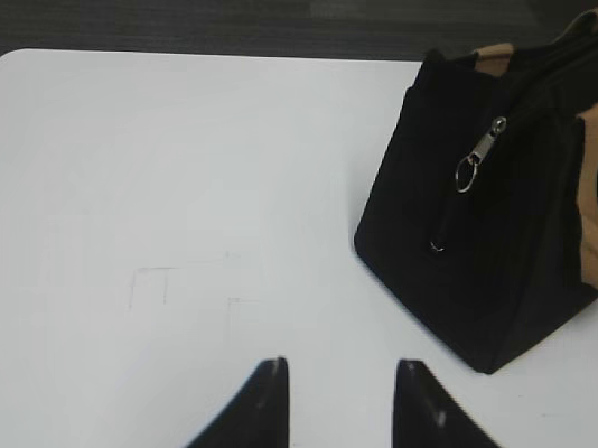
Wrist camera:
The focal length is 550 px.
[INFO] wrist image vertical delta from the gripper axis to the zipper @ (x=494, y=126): 1.3 inches up
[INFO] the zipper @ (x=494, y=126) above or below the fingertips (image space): above
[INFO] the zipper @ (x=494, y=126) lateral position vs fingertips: 3.2 inches right
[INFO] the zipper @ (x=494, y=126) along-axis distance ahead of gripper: 7.6 inches
